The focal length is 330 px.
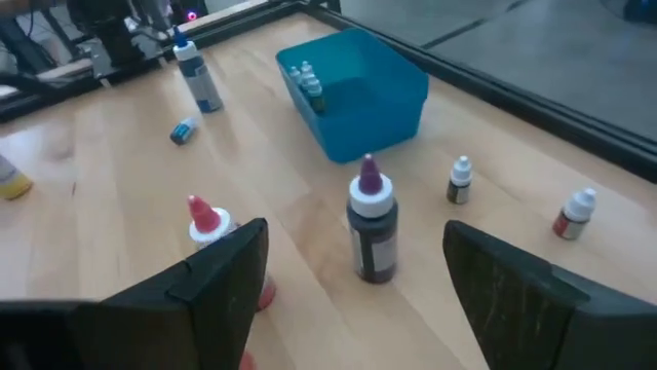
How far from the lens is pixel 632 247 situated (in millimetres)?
254

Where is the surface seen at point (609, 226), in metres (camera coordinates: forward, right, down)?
(0.269, 0.231, 0.036)

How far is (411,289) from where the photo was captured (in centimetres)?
25.9

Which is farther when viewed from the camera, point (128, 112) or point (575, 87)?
point (575, 87)

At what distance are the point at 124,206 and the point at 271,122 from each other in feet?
0.67

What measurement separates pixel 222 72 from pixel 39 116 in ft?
1.07

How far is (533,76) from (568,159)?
6.064 ft

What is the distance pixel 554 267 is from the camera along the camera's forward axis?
7.0 centimetres

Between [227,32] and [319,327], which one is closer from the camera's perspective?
[319,327]

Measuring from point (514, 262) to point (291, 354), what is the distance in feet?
0.69

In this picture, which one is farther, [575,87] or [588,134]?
[575,87]

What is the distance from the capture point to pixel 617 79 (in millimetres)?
1697

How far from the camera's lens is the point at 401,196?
32.6cm

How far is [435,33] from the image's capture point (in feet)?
7.74

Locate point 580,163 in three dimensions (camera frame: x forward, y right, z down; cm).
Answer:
(31.8, 24.6, -1.8)

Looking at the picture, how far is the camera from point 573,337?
0.189ft

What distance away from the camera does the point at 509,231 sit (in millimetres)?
280

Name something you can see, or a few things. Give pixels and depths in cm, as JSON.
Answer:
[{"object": "dark purple-tipped bottle", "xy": [372, 228], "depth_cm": 21.4}]
